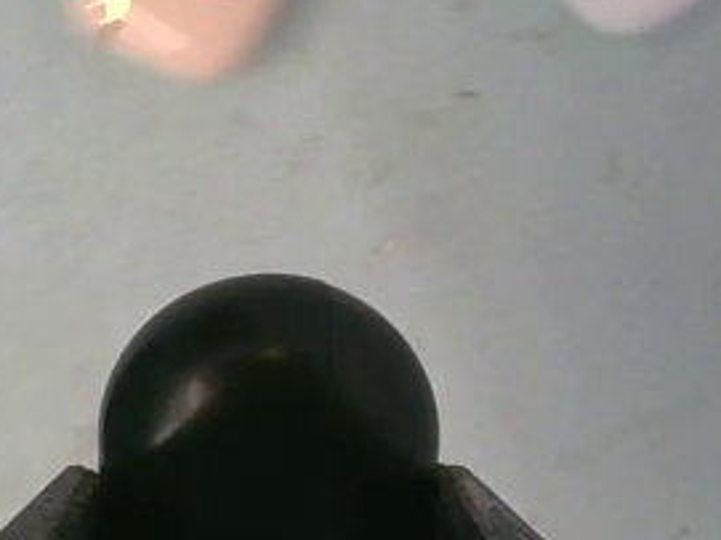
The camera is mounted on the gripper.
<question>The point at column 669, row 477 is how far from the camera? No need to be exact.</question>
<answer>11 inches</answer>
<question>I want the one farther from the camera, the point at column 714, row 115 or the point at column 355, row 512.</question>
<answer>The point at column 714, row 115</answer>
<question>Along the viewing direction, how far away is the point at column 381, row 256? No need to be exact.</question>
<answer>11 inches</answer>
